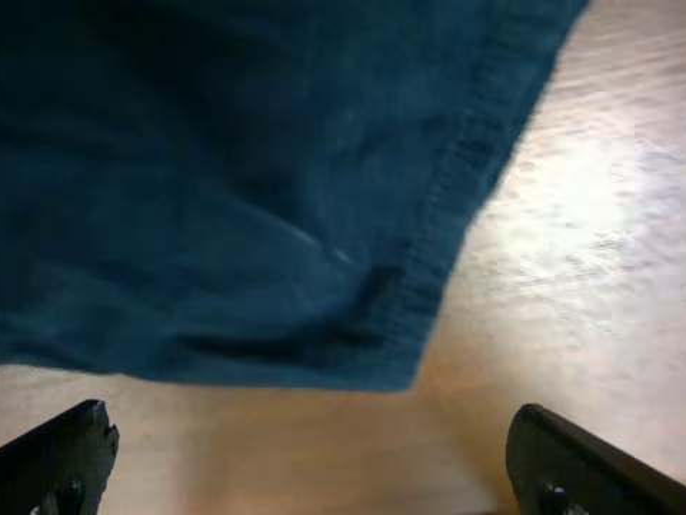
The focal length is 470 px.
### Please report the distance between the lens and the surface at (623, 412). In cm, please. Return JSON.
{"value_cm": 20.7}

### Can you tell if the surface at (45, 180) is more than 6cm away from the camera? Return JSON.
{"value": true}

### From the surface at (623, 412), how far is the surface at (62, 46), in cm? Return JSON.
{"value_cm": 24.4}

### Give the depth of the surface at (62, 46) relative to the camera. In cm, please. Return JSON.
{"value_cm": 10.6}

